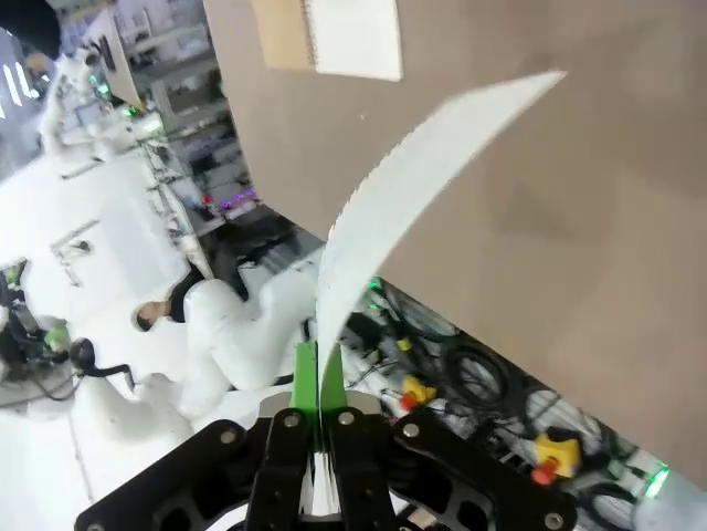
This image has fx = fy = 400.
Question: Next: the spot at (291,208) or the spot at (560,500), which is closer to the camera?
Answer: the spot at (560,500)

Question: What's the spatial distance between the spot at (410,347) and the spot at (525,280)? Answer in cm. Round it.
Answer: approximately 51 cm

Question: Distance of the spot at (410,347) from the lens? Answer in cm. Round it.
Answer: approximately 85 cm

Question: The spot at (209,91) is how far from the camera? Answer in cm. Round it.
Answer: approximately 212 cm

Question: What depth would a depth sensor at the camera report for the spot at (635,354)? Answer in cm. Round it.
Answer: approximately 29 cm

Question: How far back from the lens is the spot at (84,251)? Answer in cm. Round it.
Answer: approximately 225 cm

